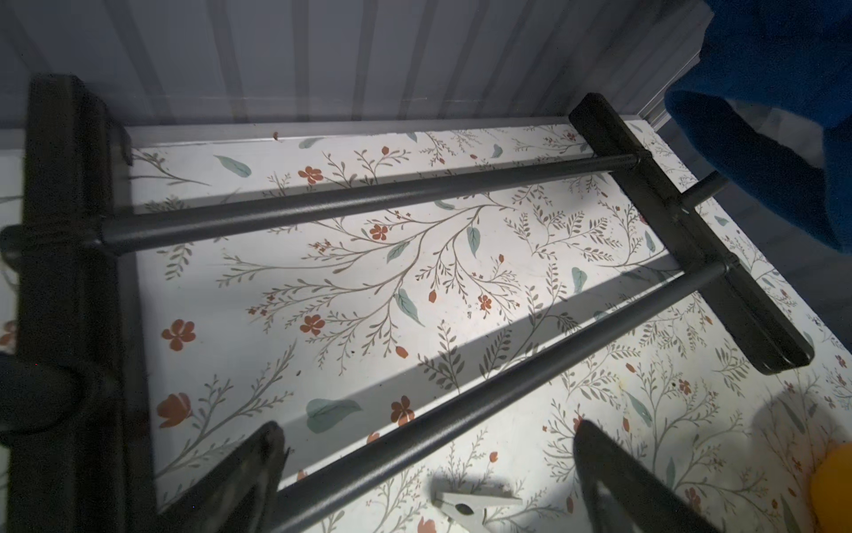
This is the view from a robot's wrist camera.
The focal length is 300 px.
To push the black rack base bars located at (368, 202) toward the gripper, which side of it should your hand go on, right or left, as seen from the camera? Format: JSON
Answer: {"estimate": "left"}
If detections are sorted by top-left-origin y in ascending order, which comes first, the pale clothespin located at (475, 505) or the black rack base bars located at (368, 202)? Format: JSON
Answer: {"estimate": "the black rack base bars"}
